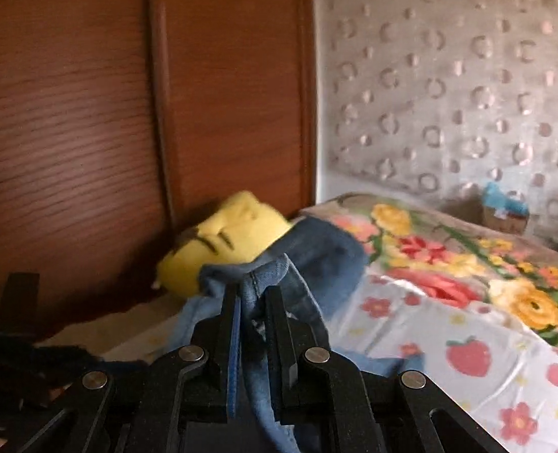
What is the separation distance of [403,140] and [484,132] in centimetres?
56.4

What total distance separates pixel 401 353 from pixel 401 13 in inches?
78.53

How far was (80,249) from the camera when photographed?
732 millimetres

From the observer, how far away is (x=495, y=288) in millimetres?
866

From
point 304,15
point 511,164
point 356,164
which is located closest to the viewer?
point 304,15

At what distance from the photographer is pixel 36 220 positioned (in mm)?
610

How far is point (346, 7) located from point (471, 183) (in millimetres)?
1431

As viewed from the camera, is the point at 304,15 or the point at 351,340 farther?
the point at 304,15

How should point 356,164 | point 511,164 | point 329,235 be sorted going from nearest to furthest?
1. point 329,235
2. point 511,164
3. point 356,164

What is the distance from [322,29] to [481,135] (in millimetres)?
1305

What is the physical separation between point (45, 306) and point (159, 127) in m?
0.611

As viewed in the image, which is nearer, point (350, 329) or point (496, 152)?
point (350, 329)

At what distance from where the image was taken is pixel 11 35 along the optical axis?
0.405 meters

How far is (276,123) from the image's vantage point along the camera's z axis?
1.161 metres

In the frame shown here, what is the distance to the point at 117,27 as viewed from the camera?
23.89 inches

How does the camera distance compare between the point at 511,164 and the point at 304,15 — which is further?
the point at 511,164

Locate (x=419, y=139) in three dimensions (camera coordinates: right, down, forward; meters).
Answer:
(0.927, -0.553, 1.834)

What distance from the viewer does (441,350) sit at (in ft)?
1.245

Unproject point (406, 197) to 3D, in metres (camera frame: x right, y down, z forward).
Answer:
(0.890, -0.196, 2.050)

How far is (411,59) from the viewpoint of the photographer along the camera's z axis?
5.398 ft

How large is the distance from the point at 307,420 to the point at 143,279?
968 millimetres

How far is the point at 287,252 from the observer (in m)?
0.545

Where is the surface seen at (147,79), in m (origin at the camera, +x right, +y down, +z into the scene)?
(-0.355, -0.405, 0.735)
